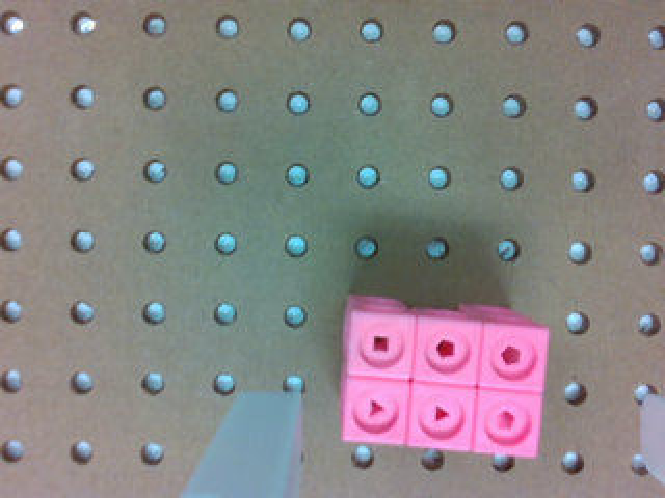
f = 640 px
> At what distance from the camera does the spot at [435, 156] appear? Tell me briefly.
About 22.1 centimeters from the camera.
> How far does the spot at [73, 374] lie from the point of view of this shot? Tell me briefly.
About 22.3 centimeters from the camera.
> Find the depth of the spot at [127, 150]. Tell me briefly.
Looks like 22.0 centimeters.
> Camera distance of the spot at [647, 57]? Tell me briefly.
Close to 22.0 centimeters.
